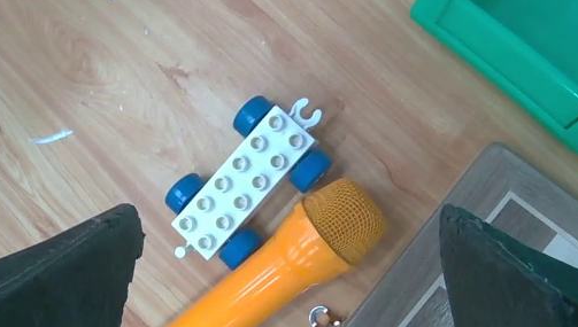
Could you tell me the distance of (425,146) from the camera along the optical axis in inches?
11.66

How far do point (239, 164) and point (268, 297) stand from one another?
78mm

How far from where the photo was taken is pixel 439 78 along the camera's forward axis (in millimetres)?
296

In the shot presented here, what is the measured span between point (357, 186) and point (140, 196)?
0.489 feet

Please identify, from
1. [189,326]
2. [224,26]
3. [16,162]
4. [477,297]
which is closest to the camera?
[477,297]

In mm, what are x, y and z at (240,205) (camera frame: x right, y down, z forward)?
(-28, 25, 288)

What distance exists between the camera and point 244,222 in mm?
292

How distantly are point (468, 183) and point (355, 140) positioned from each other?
0.072m

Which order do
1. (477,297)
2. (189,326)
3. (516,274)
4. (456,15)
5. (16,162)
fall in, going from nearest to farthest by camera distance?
(516,274), (477,297), (456,15), (189,326), (16,162)

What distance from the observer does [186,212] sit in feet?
0.971

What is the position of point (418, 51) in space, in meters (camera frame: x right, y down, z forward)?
(0.080, -0.069, 0.299)

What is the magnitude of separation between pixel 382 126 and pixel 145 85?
16.0 centimetres

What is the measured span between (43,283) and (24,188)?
28.9cm

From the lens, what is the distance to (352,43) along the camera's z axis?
1.008ft

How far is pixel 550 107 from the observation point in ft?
0.824

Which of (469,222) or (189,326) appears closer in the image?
(469,222)

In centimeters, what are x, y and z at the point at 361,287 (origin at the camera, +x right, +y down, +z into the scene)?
(4.5, 7.6, 30.1)

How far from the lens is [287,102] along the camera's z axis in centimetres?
31.4

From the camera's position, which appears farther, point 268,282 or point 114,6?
point 114,6

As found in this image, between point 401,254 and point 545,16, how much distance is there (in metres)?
0.163

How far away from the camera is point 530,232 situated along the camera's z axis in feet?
0.852

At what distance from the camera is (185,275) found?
32.3 cm

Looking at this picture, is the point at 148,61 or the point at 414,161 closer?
the point at 414,161
